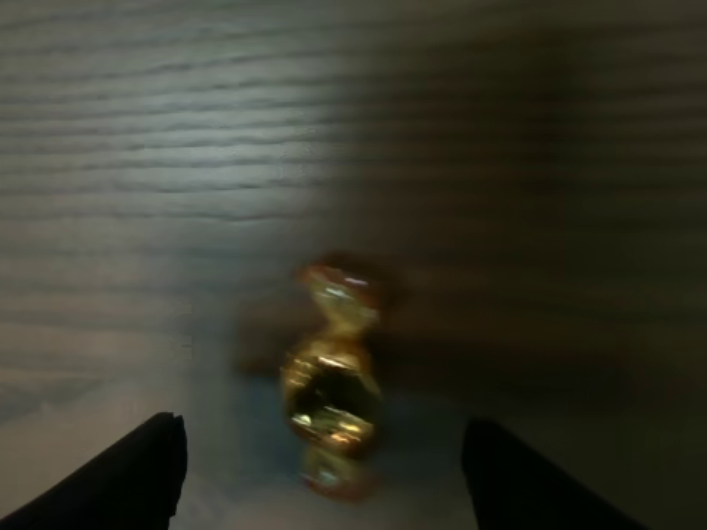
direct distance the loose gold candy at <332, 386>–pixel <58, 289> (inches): 2.7
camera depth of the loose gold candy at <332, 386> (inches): 4.1
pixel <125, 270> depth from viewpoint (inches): 4.2
